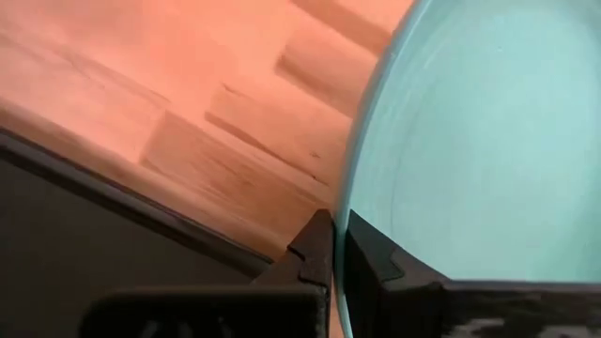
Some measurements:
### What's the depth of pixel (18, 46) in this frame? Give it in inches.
The depth is 7 inches.

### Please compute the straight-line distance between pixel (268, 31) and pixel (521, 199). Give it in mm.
Approximately 168 millimetres.

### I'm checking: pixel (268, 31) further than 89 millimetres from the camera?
yes

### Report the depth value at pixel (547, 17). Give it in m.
It's about 0.12 metres away.

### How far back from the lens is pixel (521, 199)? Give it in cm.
It's about 14 centimetres away.

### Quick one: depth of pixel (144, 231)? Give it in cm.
Close to 19 centimetres.

